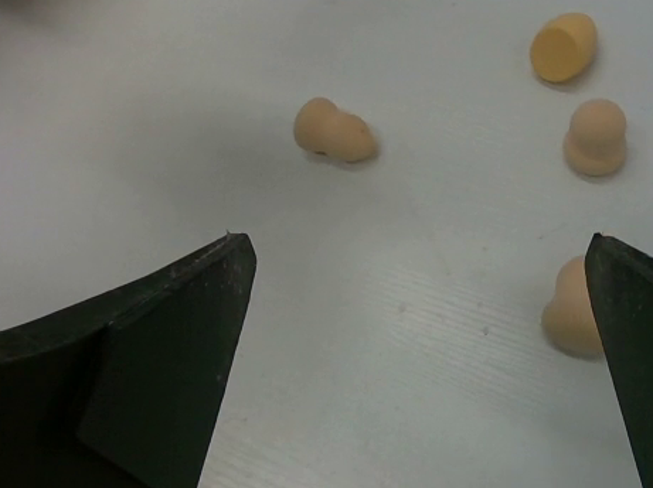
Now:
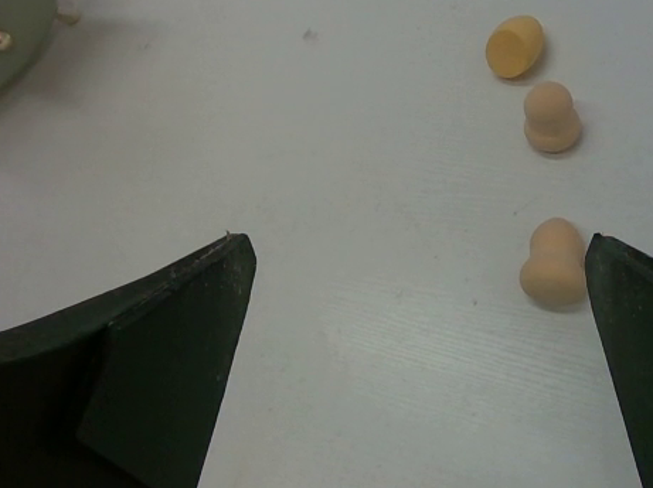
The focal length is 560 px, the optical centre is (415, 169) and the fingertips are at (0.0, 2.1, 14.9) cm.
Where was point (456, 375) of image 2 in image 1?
[455, 411]
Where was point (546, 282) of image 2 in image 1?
[571, 328]
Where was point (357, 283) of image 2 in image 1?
[358, 290]
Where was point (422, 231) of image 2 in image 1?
[436, 242]
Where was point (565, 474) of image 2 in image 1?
out of view
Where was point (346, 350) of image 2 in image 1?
[337, 363]
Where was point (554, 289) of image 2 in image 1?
[580, 336]
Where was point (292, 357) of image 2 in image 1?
[277, 362]
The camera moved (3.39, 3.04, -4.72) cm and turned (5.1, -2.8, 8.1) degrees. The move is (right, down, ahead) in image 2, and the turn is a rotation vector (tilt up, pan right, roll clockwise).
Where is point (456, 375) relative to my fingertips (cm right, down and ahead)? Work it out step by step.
Same point in image 1: (455, 411)
Lens distortion: small
Corrected for the turn = (455, 411) rotated by (-5.1, 2.8, -8.1) degrees = (524, 464)
Parallax in y = 464 - 375 = 89 px
Pixels from centre = 464 - 169 = 295 px
Depth = (focal length * move down - pixels from centre * move ahead) / parallax = (560 * 3.04 - 295 * (-4.72)) / 89 = (1702.4 - (-1392.4)) / 89 = 3094.8 / 89 = 34.8 cm
Right of the camera = (x - centre x) * depth / focal length = (456 - 415) * 34.8 / 560 = 2.5 cm
Down from the camera = (y - centre y) * depth / focal length = (375 - 169) * 34.8 / 560 = 12.8 cm
Offset = (right, down, depth) - fingertips = (2.5, 12.8, 34.8) - (0.0, 2.1, 14.9) = (2.5, 10.7, 19.9) cm
Is that point where the fingertips would close? no
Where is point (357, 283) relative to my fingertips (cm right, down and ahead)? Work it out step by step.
Same point in image 1: (358, 290)
Lens distortion: small
Corrected for the turn = (358, 290) rotated by (-5.1, 2.8, -8.1) degrees = (406, 348)
Parallax in y = 348 - 283 = 65 px
Pixels from centre = 348 - 169 = 179 px
Depth = (focal length * move down - pixels from centre * move ahead) / parallax = (560 * 3.04 - 179 * (-4.72)) / 65 = (1702.4 - (-844.88)) / 65 = 2547.28 / 65 = 39.2 cm
Right of the camera = (x - centre x) * depth / focal length = (357 - 415) * 39.2 / 560 = -4.1 cm
Down from the camera = (y - centre y) * depth / focal length = (283 - 169) * 39.2 / 560 = 8.0 cm
Offset = (right, down, depth) - fingertips = (-4.1, 8.0, 39.2) - (0.0, 2.1, 14.9) = (-4.1, 5.9, 24.3) cm
Is that point where the fingertips would close? no
